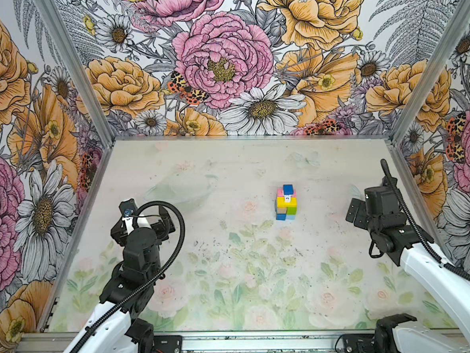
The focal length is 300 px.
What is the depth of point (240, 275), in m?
0.89
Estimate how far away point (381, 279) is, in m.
0.87
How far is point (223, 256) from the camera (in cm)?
91.9
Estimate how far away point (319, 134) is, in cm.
128.7
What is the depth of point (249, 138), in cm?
128.2
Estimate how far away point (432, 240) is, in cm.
57.3
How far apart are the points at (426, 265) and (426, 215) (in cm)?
63.0
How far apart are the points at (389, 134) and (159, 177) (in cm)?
95.8
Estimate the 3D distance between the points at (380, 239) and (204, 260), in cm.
51.3
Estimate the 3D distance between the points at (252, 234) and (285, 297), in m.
0.21
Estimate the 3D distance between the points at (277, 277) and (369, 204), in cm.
36.3
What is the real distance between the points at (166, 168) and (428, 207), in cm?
96.8
